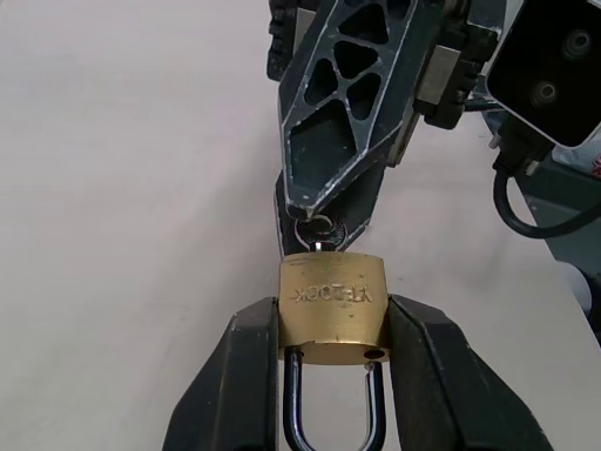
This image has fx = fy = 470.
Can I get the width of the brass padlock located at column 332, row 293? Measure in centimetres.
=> The width across the brass padlock located at column 332, row 293 works out to 2 cm.
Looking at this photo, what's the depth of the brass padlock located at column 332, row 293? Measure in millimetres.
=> The distance between the lens and the brass padlock located at column 332, row 293 is 91 mm.
